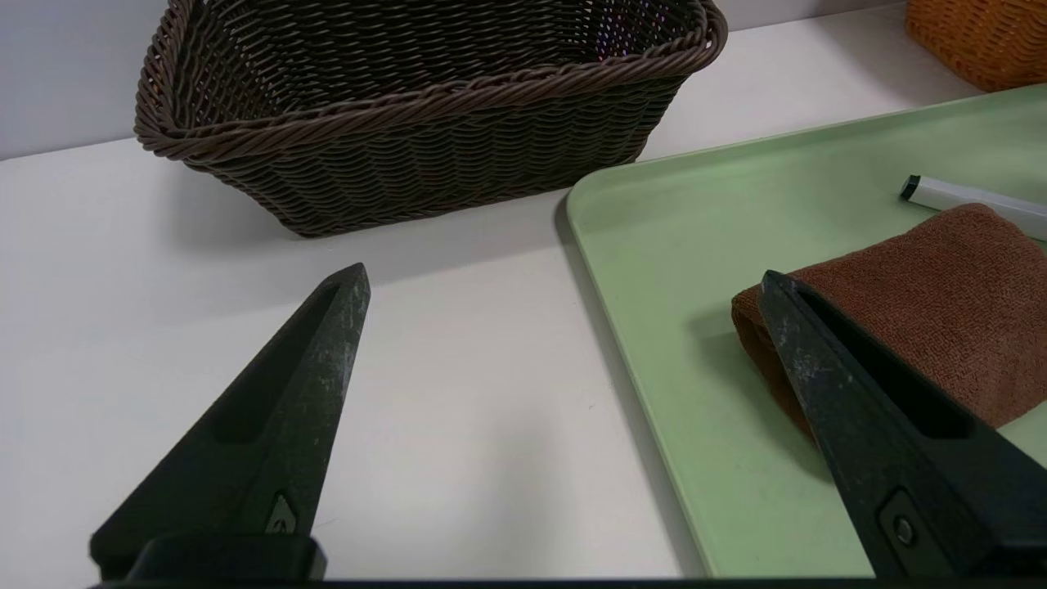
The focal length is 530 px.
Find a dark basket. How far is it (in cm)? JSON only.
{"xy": [426, 105], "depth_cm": 24.1}
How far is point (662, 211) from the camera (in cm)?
32.5
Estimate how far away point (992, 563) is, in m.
0.060
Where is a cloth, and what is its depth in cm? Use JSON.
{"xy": [941, 326], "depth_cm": 19.6}
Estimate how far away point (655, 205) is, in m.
0.328
